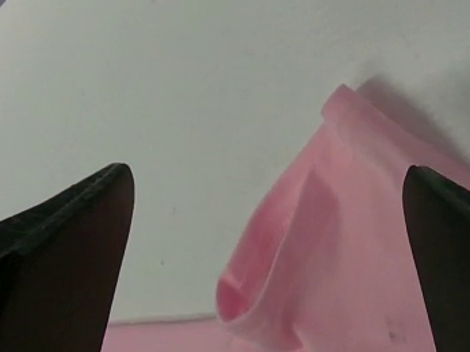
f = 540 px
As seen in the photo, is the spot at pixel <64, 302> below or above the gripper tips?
Below.

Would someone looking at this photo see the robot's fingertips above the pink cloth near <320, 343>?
Yes.

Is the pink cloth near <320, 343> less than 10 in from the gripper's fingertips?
Yes.

